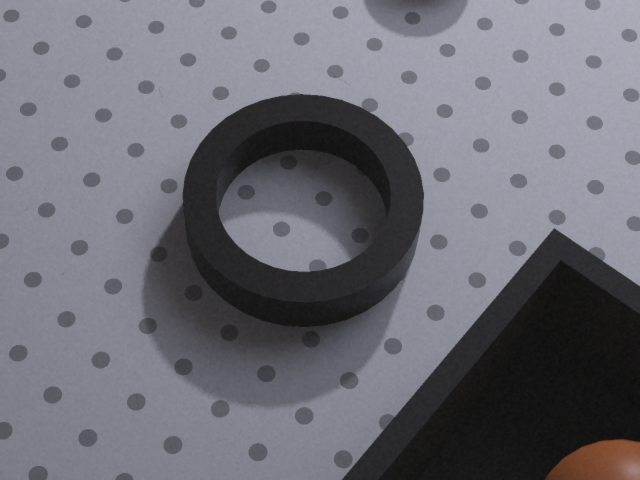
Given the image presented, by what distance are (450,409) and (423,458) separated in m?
0.029

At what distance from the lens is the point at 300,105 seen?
650mm

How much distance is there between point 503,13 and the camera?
0.708 meters

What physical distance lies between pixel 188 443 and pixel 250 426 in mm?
27

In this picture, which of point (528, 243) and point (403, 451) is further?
point (528, 243)

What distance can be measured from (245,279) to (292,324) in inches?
1.24

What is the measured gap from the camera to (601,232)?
2.133ft

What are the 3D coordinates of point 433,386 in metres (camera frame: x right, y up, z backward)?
(0.042, -0.054, -0.531)

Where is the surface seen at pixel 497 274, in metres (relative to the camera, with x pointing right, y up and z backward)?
(0.078, -0.015, -0.639)

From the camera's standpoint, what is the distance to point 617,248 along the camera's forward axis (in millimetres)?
646

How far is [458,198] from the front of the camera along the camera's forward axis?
657 mm

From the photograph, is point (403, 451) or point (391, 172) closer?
point (403, 451)

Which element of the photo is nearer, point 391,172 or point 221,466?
point 221,466

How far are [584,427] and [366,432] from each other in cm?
9.1

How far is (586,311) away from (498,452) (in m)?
0.071

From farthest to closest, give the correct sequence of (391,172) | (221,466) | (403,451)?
(391,172) → (221,466) → (403,451)

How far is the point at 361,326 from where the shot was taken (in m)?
0.625

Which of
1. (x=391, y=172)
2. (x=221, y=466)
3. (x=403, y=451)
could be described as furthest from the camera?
(x=391, y=172)

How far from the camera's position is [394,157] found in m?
0.638

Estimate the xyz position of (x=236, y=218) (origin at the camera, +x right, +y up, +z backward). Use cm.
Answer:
(-3.7, 1.0, -64.9)

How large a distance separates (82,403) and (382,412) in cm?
12.5

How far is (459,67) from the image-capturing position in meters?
0.692

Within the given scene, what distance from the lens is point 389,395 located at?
60.9 centimetres
